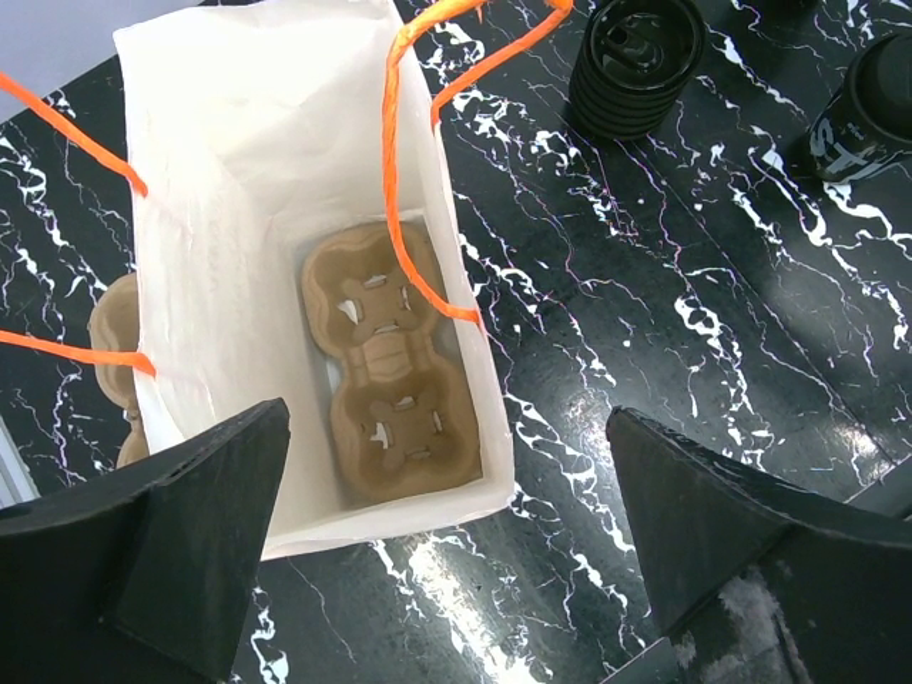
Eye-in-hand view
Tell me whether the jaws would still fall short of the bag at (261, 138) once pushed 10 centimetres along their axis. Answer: yes
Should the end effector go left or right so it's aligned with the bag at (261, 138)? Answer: left
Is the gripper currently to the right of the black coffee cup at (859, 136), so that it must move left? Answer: no
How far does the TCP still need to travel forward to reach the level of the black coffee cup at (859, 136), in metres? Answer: 0.294 metres
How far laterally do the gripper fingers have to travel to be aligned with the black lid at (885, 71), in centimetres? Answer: right 29.0 centimetres
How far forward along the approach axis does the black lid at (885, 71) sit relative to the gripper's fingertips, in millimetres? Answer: 305 millimetres
